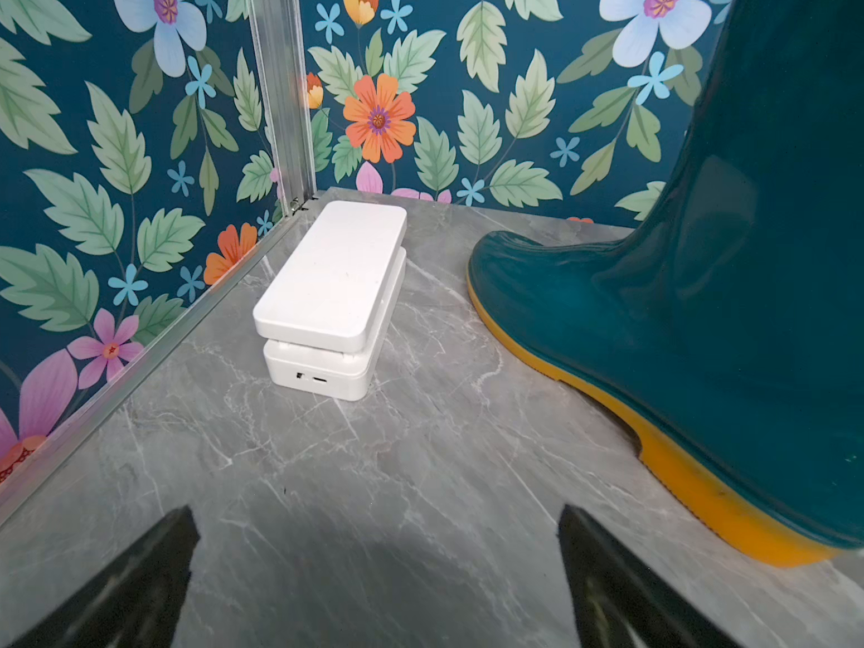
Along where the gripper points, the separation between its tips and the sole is 0.05 meters.
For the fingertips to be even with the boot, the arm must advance 0.07 meters.
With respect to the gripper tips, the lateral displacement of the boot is 0.15 meters right.
